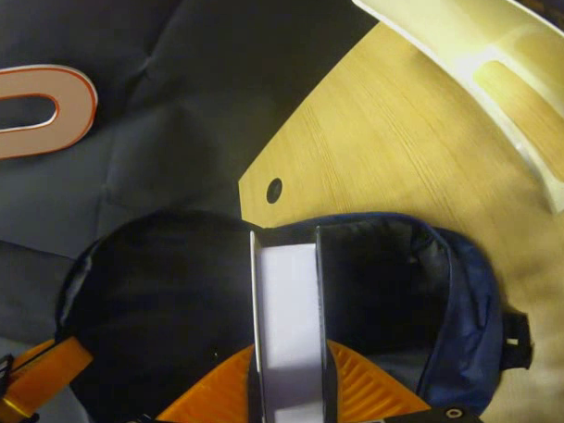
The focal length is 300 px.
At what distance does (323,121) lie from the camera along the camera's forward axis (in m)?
0.517

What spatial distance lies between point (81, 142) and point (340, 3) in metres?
0.541

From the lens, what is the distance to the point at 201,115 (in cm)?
52.8

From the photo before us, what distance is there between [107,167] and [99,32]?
33.6cm

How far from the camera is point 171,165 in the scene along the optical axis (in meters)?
0.629

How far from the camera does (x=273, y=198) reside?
0.616m

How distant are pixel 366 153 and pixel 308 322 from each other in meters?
0.339

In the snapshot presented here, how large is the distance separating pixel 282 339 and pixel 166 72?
462 mm

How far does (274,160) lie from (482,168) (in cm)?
44.6

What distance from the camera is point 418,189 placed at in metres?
0.336

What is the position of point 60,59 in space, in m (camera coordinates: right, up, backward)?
(-0.323, 0.258, -0.289)

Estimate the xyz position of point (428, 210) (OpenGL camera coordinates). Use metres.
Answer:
(0.172, 0.002, -0.320)

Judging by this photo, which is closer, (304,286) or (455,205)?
(304,286)

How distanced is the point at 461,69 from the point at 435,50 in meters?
0.047

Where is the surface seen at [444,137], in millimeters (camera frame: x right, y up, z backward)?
(195, 103, -311)

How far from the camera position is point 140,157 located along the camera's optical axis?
0.566 metres

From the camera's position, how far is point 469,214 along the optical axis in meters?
0.276

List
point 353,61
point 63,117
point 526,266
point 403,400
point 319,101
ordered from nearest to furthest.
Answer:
point 403,400
point 526,266
point 63,117
point 353,61
point 319,101

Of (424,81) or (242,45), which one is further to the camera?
(242,45)

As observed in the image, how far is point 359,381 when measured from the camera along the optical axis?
96 mm

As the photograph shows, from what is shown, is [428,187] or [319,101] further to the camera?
[319,101]

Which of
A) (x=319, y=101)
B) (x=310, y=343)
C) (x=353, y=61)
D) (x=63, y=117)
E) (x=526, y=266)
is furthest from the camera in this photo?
(x=319, y=101)

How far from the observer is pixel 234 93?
0.503m
